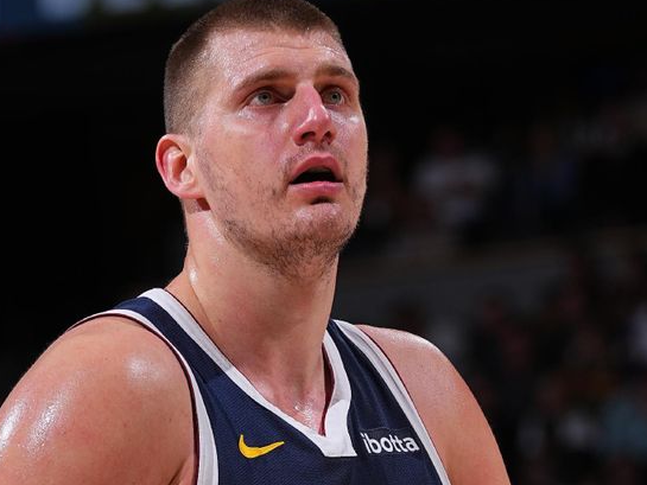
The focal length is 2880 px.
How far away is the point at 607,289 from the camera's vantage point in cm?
1940

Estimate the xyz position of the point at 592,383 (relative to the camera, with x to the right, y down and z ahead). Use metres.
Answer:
(1.68, 0.88, 17.97)

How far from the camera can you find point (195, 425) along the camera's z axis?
16.4ft

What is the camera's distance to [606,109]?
22850 mm

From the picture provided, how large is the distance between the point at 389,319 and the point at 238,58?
49.0 feet

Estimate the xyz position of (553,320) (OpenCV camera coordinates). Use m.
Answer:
(1.52, 0.52, 19.00)

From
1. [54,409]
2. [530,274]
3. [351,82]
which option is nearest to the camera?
[54,409]

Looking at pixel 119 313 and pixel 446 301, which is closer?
pixel 119 313

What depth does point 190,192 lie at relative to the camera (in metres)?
5.70

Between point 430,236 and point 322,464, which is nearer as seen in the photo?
point 322,464

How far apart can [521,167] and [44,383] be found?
661 inches

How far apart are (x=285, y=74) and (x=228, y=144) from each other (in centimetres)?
18

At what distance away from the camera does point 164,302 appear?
18.1 feet

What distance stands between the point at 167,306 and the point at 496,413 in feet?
42.1

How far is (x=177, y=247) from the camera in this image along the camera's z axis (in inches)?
937

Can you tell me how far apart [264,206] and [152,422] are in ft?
2.43

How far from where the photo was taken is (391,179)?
73.7 ft

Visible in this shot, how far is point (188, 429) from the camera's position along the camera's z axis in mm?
4952

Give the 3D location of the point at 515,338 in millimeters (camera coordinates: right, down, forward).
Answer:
(1254, 627, 18782)

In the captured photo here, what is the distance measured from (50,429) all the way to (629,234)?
16089mm

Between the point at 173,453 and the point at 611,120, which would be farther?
the point at 611,120

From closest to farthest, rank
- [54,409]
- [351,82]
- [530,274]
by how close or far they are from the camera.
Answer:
[54,409], [351,82], [530,274]

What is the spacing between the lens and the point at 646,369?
18.0 meters
